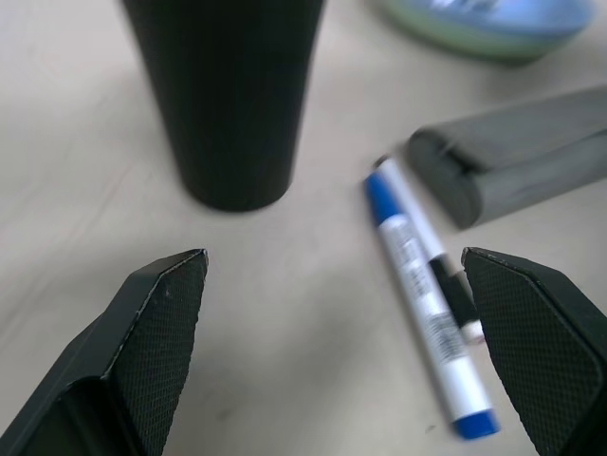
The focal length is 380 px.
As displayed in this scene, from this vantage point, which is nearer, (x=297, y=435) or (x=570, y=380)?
(x=570, y=380)

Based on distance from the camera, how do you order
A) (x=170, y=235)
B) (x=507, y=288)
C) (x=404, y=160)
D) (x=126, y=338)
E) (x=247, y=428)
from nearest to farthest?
(x=126, y=338) → (x=507, y=288) → (x=247, y=428) → (x=170, y=235) → (x=404, y=160)

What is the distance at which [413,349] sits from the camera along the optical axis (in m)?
0.142

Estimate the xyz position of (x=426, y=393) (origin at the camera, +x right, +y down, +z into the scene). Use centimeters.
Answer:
(4.3, 5.8, 13.2)

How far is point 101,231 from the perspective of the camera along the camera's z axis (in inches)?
6.08

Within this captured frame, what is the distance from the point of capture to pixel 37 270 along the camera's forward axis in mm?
141

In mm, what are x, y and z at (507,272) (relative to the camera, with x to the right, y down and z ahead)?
(45, 9, 81)

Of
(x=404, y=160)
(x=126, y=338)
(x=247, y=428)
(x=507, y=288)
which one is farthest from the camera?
(x=404, y=160)

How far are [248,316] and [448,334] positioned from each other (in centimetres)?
7.6

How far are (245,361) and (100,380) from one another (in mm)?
76

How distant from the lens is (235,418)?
0.374 feet

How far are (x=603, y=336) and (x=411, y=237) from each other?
106mm

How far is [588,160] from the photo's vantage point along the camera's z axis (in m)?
0.191

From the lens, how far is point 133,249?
0.496 feet

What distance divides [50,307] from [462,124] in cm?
19.9

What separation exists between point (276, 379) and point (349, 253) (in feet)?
0.211

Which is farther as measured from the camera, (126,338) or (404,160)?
(404,160)

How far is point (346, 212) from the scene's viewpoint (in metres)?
0.181

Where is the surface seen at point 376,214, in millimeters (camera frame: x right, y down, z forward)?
(34, -8, 179)

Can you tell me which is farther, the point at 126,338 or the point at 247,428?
the point at 247,428

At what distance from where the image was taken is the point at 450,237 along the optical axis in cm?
17.9

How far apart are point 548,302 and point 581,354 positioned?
0.035 ft

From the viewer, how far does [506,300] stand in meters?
0.081
